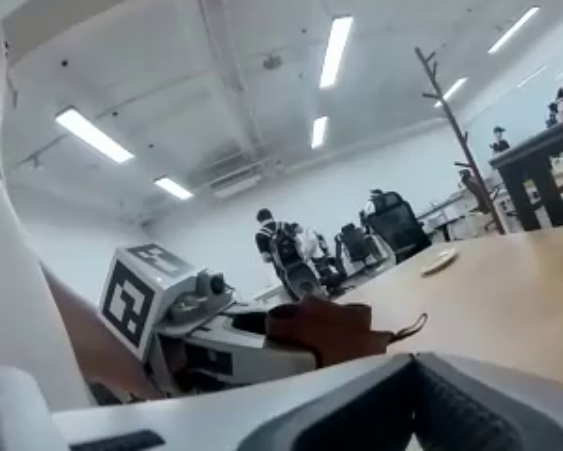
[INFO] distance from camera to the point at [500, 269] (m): 0.6
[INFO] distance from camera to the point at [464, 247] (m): 1.1
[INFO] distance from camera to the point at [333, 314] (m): 0.2
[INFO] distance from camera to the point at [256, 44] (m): 3.2
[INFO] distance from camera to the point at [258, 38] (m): 3.1
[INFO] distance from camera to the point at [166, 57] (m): 2.9
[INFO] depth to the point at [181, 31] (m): 2.6
